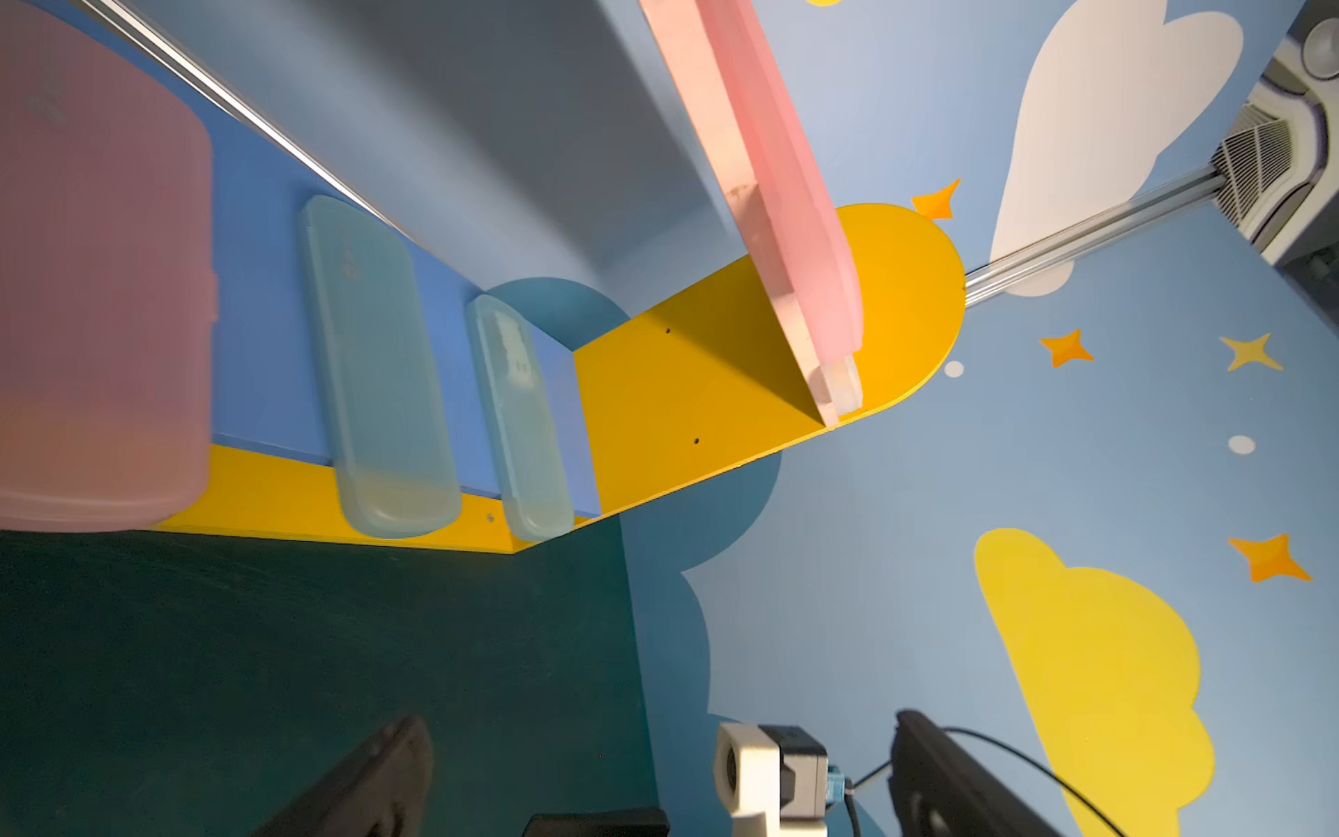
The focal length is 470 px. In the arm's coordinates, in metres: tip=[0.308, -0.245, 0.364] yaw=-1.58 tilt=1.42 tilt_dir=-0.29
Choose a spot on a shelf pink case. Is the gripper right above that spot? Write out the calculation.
Shelf pink case: pixel (109, 303)
Going straight down, the gripper lands at: (176, 818)
Error right in the picture ≈ -0.118 m
Error up in the picture ≈ 0.143 m
Picture right, in the arm's axes = (cos(yaw), sin(yaw)) = (cos(-1.58), sin(-1.58)) = (-0.009, -1.000)
Picture up, in the arm's axes = (-sin(yaw), cos(yaw)) = (1.000, -0.009)
Move = error right * picture right + error up * picture up = -0.118 * (-0.009, -1.000) + 0.143 * (1.000, -0.009) = (0.144, 0.117) m
New position = tip + move = (0.308, -0.245) + (0.144, 0.117) = (0.452, -0.128) m
Length of the move = sqrt(0.144^2 + 0.117^2) = 0.186 m
Lined up (within 0.02 m)? 0.186 >= 0.02, so no
